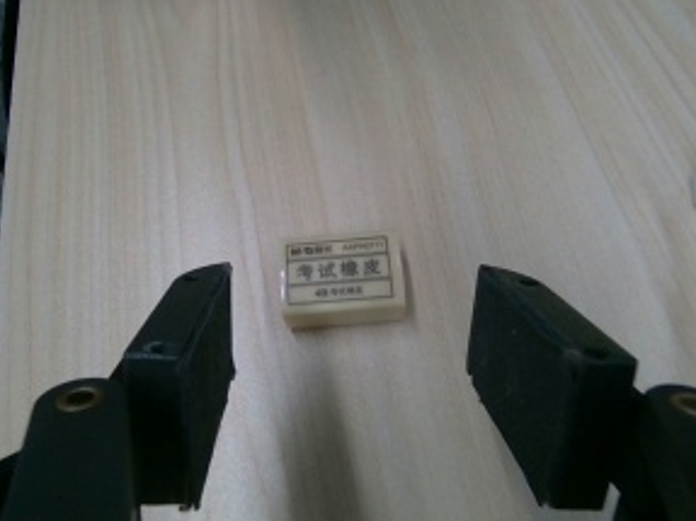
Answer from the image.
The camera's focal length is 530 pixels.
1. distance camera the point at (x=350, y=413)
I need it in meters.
0.137 meters
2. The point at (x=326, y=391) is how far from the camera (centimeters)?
13.9 centimeters
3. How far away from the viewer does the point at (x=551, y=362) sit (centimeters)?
7.6 centimeters
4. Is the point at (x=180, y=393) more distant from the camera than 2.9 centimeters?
yes
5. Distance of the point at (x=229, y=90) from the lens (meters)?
0.181 meters
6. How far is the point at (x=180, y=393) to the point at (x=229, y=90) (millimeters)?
139 millimeters
